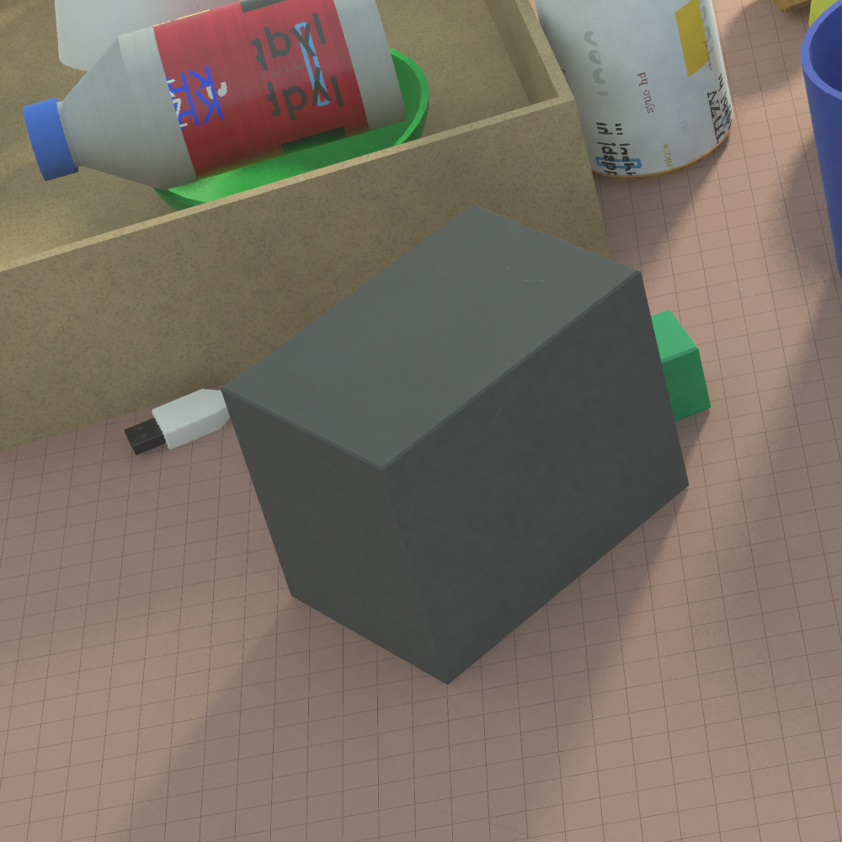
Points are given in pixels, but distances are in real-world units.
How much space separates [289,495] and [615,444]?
108mm

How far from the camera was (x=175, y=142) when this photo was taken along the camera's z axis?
43.90 inches

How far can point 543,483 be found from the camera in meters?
0.94

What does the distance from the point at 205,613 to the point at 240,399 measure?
98mm

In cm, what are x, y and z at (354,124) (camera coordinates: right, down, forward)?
(-2.6, -11.4, 112.9)

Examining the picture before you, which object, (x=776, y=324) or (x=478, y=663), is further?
(x=776, y=324)

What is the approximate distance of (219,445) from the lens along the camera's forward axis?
1.07 meters

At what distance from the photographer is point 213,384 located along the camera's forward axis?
3.610 ft

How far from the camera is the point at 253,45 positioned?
1.11 metres

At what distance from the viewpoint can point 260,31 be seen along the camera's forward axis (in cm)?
111.3

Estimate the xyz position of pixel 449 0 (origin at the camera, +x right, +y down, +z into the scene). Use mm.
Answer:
(12, -184, 1285)

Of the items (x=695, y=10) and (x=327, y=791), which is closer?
(x=327, y=791)

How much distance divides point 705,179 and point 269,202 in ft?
0.59

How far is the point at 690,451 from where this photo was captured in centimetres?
100.6

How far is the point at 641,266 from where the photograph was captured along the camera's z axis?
109.9cm

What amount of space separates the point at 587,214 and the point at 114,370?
7.25 inches

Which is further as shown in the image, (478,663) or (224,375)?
(224,375)
